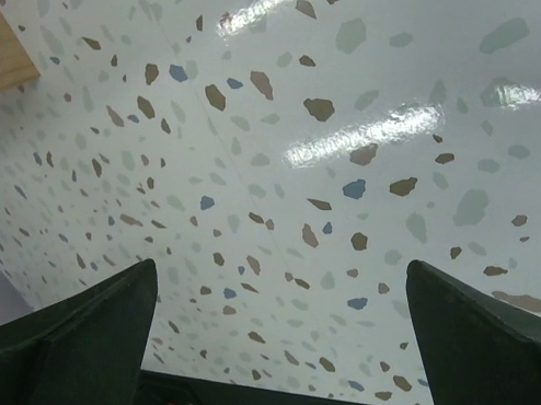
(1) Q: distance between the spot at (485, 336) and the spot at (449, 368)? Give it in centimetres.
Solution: 2.4 cm
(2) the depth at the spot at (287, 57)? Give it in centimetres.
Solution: 25.3 cm
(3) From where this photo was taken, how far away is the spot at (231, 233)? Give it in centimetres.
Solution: 36.2 cm
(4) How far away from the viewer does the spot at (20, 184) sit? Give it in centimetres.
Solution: 51.2 cm
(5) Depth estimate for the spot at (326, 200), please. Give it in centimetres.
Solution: 29.3 cm
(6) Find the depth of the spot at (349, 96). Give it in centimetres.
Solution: 24.6 cm
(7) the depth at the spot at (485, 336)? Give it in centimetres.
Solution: 8.8 cm
